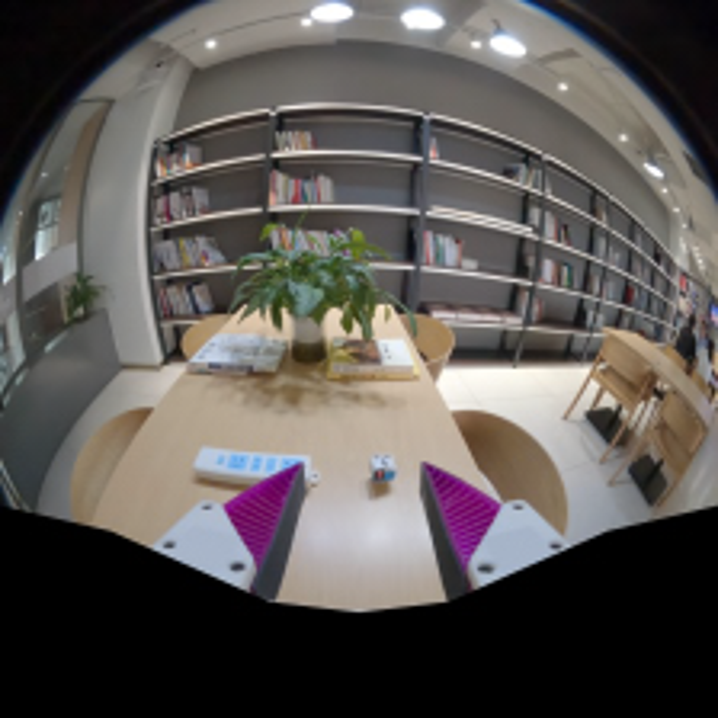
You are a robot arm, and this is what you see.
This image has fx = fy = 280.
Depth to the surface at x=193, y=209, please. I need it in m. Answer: 1.653 metres
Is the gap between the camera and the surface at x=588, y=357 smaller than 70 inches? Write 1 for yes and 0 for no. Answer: 0
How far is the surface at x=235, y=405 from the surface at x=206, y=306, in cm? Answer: 189.4 centimetres
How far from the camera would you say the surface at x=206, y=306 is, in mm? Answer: 2079 millimetres
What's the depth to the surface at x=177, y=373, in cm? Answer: 203.7 centimetres
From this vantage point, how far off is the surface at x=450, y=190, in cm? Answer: 186.3 centimetres
